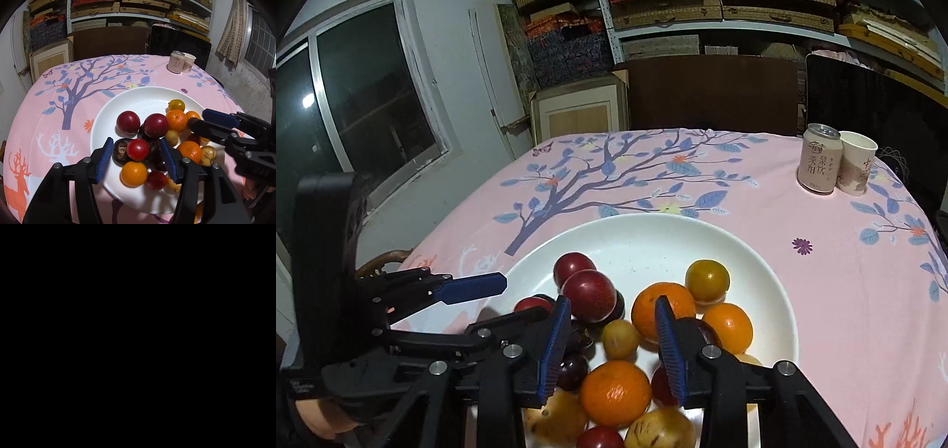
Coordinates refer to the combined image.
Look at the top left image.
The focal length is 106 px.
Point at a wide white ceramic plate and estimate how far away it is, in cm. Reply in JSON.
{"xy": [147, 100], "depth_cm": 24.6}
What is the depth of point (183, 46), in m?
1.054
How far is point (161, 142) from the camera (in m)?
0.114
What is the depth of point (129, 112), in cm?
17.5
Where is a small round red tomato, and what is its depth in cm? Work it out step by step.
Pixel: (138, 149)
Opposite edges: (130, 158), (145, 140)
Size in pixels = sqrt((145 - 130)^2 + (158 - 140)^2) = 23 px
Actual size: about 3.0 cm
Depth = focal length * actual size / size in pixels = 106 * 3.0 / 23 = 13.8 cm
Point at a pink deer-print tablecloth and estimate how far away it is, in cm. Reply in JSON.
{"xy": [51, 106], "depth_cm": 22.1}
